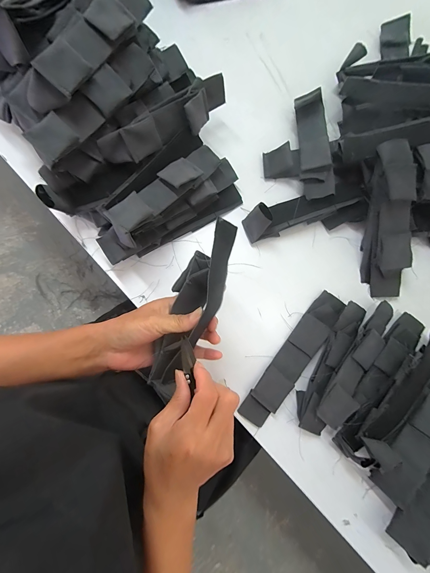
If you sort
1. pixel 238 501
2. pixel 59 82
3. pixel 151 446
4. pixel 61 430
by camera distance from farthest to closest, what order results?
pixel 238 501 > pixel 59 82 > pixel 151 446 > pixel 61 430

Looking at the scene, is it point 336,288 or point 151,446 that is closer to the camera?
point 151,446

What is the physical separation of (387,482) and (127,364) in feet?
1.249

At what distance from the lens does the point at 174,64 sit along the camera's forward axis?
409 millimetres

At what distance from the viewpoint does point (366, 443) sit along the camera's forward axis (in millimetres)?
367

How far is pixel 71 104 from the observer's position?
0.349 metres

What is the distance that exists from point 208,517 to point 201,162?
1.286 metres

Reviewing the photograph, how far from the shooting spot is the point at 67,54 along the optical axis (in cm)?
31.8

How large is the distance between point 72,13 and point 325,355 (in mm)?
572

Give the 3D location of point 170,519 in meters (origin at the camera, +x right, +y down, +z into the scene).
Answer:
(-0.038, 0.200, 0.230)

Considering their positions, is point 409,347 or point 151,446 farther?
point 409,347

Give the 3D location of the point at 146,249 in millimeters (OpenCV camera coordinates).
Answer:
(-110, -59, 430)

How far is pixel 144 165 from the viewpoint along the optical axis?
39.8 centimetres

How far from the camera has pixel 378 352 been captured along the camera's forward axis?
0.401 meters

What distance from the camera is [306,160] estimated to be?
437 millimetres

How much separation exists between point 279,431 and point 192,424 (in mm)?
236

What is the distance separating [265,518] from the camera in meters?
1.073

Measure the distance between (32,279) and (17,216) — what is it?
1.172ft

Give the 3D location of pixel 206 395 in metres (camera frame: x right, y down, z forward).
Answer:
(-0.007, 0.090, 0.223)

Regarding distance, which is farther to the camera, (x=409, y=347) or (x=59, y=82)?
(x=409, y=347)

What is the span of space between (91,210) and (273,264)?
0.302 metres

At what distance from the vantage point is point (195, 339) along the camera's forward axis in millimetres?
308

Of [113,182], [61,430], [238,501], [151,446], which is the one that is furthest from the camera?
[238,501]
